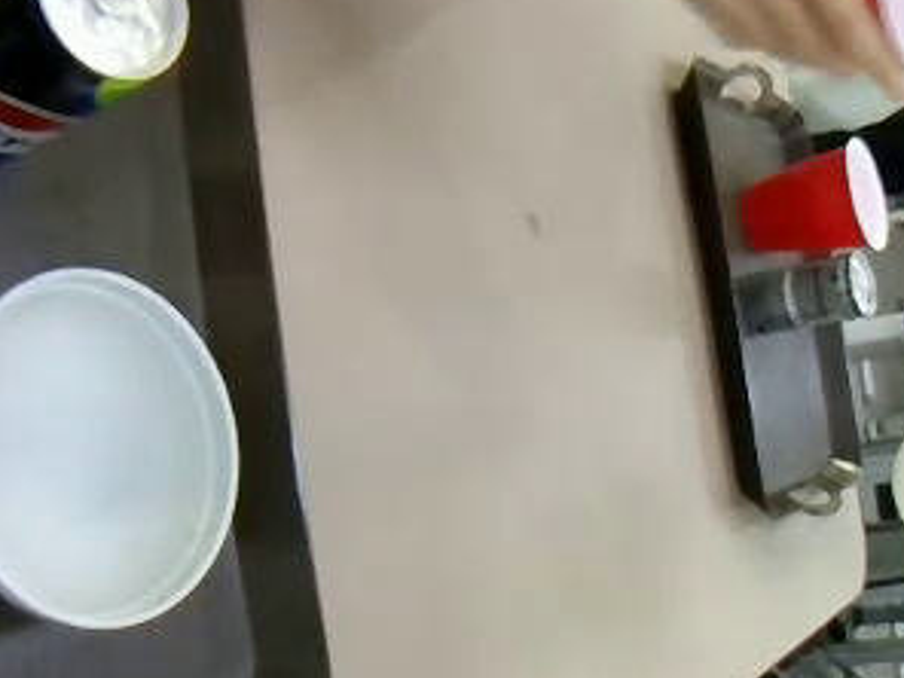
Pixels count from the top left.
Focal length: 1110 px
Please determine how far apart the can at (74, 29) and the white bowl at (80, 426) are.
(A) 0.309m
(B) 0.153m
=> B
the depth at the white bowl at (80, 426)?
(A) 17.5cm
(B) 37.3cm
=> B
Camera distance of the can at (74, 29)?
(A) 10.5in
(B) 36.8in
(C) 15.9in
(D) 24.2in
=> A
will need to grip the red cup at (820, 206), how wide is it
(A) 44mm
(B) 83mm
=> B
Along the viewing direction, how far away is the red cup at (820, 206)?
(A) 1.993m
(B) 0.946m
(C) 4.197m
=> B
